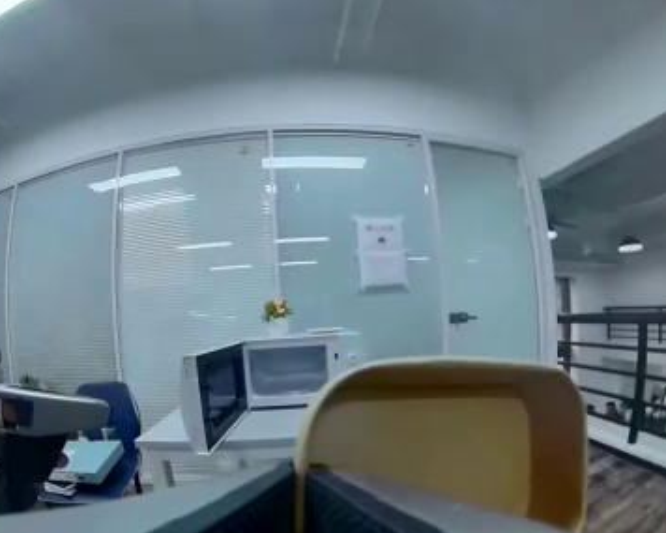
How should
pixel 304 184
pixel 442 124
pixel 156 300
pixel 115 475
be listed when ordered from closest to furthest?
1. pixel 115 475
2. pixel 156 300
3. pixel 304 184
4. pixel 442 124

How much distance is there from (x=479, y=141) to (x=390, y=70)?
3.012ft

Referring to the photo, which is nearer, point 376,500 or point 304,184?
point 376,500

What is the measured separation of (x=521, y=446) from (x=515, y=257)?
232.8cm

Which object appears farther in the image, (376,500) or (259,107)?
(259,107)

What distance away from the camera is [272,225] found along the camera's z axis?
1787 mm

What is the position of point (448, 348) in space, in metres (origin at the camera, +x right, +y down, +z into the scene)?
(0.797, 0.539, 1.813)

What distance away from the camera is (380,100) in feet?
6.897

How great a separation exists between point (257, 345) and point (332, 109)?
1.828 meters

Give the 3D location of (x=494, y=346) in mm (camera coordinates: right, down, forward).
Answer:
(1209, 550, 1892)

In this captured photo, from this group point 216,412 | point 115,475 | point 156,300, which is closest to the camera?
point 216,412

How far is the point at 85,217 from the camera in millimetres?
1601

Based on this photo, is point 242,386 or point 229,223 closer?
point 242,386

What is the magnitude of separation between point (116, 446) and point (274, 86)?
8.061 feet

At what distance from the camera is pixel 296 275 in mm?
1750

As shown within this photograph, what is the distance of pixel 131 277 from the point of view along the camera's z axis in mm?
1582

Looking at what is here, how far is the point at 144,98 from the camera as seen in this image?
6.052 ft

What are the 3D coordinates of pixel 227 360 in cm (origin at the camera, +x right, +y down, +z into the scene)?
(-30.6, 26.5, 74.6)

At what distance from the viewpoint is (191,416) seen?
0.524 metres

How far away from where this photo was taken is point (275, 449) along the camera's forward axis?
628 mm

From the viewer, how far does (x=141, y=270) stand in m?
1.603

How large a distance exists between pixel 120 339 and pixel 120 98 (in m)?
1.917

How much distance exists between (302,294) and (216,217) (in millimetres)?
749
